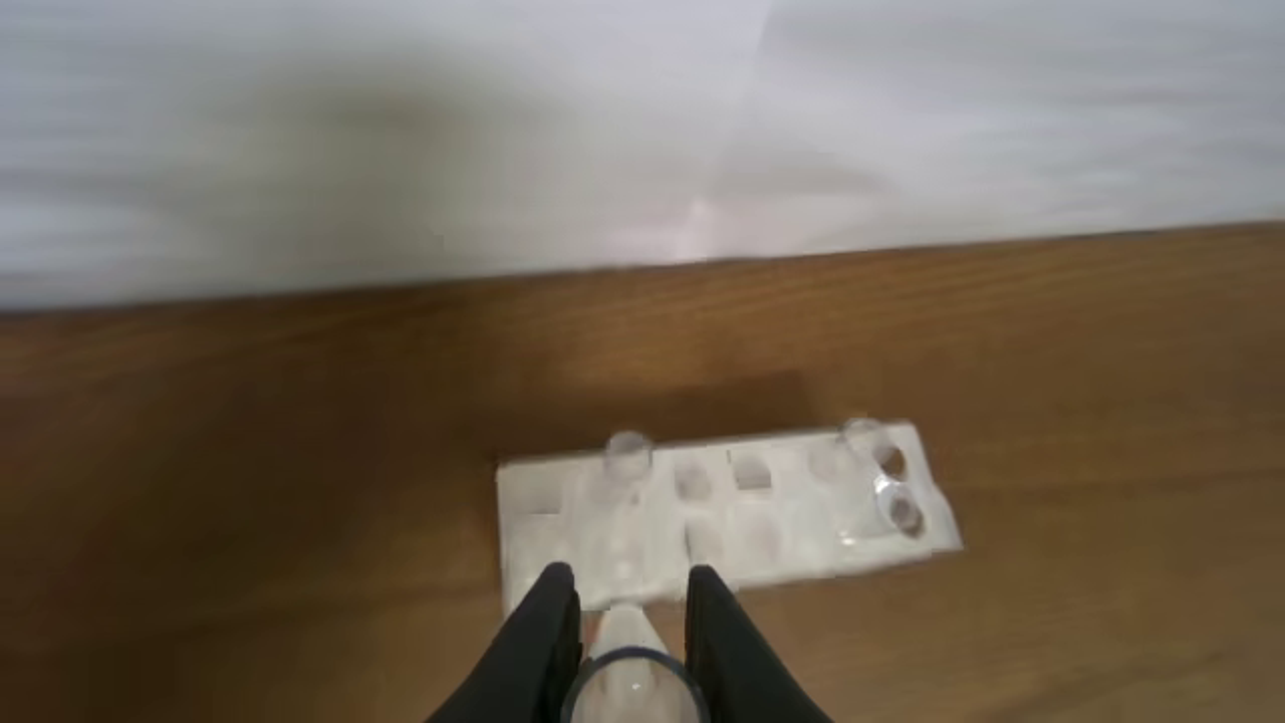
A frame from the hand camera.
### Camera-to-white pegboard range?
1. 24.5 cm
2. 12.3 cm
1. 24.5 cm

